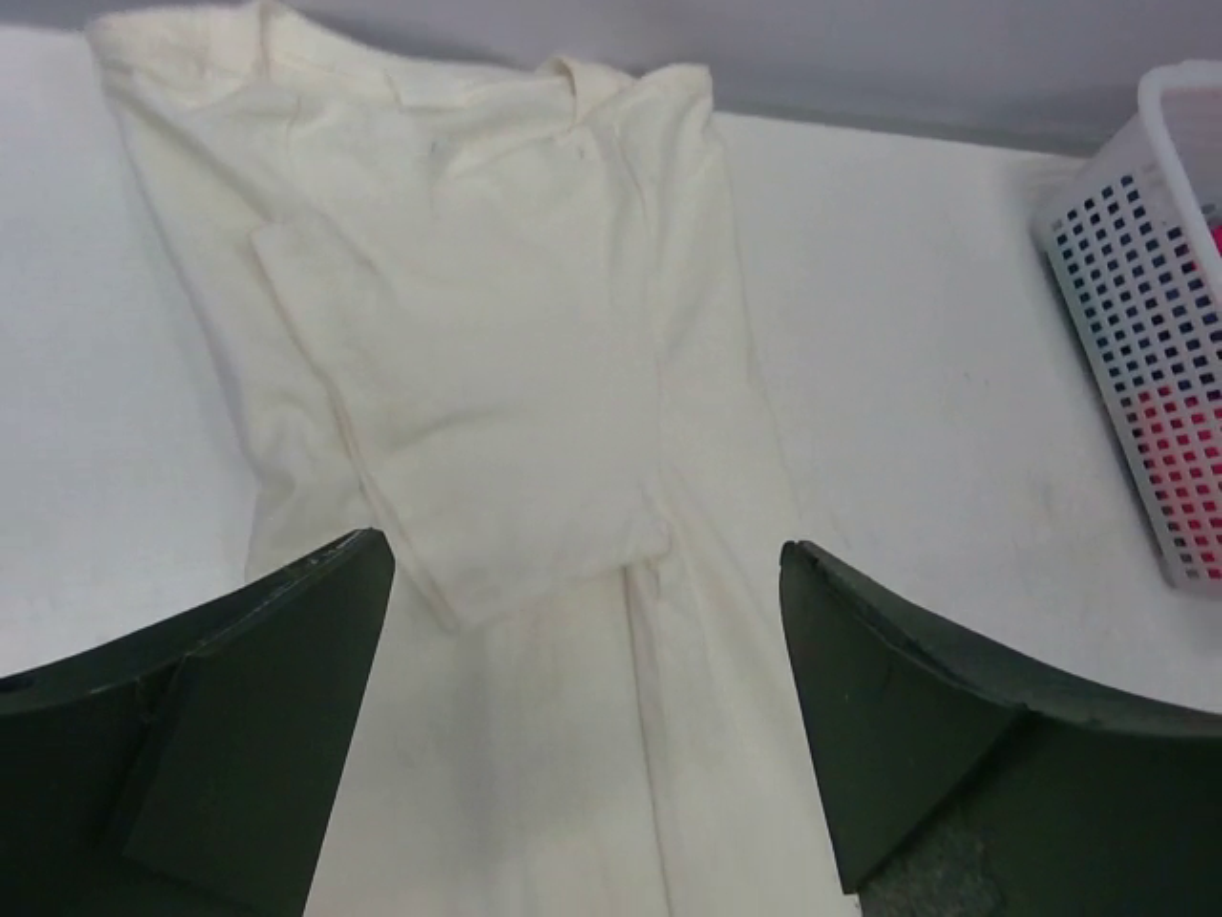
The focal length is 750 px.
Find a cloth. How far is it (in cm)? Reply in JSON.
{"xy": [592, 753], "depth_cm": 31.1}
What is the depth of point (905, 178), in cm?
47.6
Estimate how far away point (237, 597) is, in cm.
10.6
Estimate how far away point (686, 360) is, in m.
0.376
